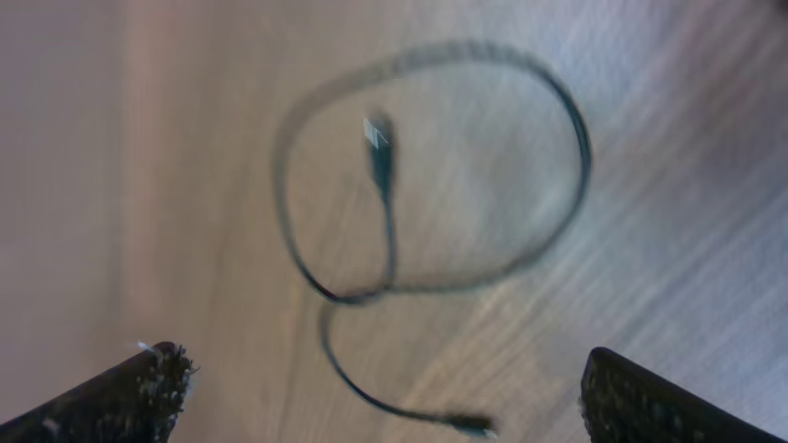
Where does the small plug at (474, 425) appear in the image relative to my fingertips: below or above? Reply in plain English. The small plug at (474, 425) appears below the fingertips in the image.
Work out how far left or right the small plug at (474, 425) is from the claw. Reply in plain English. The side-to-side move that centers the gripper on the small plug at (474, 425) is 5.9 cm right.
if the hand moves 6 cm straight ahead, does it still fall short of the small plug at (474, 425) Yep
